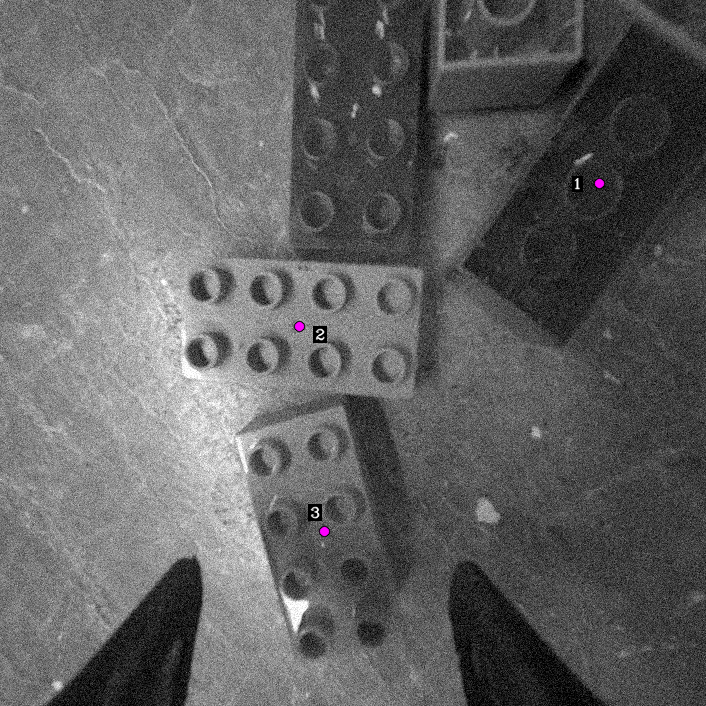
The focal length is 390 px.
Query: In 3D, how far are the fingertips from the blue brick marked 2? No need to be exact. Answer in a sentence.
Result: The separation between the fingertips and the blue brick marked 2 measures 0.06 m.
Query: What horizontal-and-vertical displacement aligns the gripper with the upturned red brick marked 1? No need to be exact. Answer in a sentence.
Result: In the wrist camera view, aligning the jaws with the upturned red brick marked 1 takes a move of 0.07 m right and 0.08 m up.
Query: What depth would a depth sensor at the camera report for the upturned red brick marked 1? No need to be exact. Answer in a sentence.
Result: From where the picture was taken, the upturned red brick marked 1 is about 0.09 m away.
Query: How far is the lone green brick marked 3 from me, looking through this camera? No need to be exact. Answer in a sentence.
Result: Seen from the camera, the lone green brick marked 3 lies at a depth of 0.11 m.
